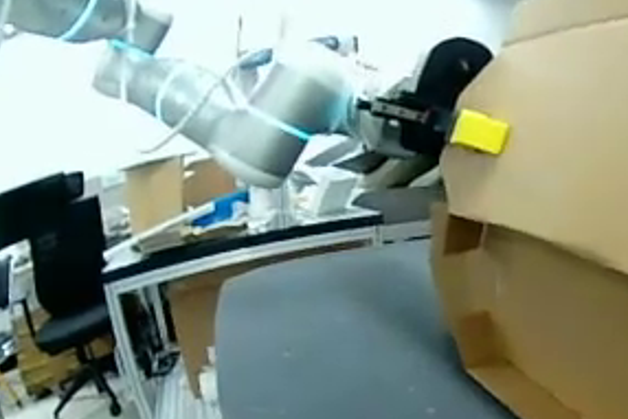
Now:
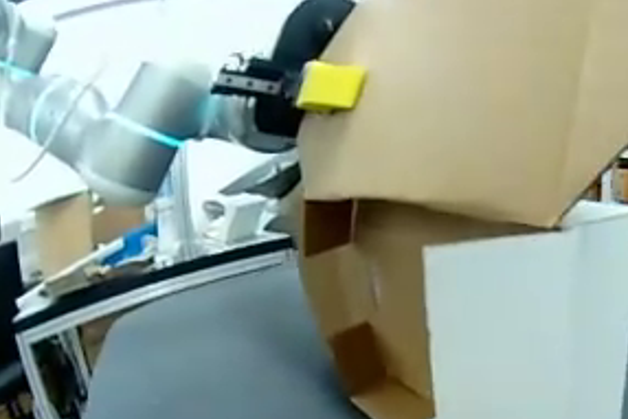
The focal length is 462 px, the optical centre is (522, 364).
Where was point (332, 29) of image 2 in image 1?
[469, 73]
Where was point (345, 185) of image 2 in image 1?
[487, 212]
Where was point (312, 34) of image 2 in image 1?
[451, 72]
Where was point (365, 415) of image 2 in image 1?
[480, 385]
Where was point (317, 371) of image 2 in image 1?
[433, 343]
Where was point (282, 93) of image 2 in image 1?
[430, 124]
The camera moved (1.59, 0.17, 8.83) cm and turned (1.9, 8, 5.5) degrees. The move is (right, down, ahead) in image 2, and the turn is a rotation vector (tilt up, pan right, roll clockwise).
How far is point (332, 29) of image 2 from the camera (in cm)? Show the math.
In image 1: (469, 73)
Lens distortion: too large to triangulate
Estimated depth ≈ 23.7 cm
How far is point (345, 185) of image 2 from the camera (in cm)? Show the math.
In image 1: (487, 212)
Lens distortion: too large to triangulate
Estimated depth ≈ 19.8 cm
